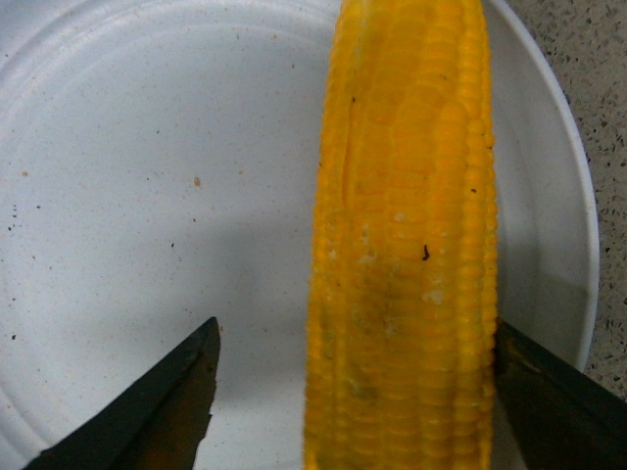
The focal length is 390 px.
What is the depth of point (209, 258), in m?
0.13
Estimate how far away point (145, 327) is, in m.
0.13
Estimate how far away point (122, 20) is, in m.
0.12
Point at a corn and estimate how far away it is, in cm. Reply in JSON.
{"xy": [399, 392], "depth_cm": 8.5}
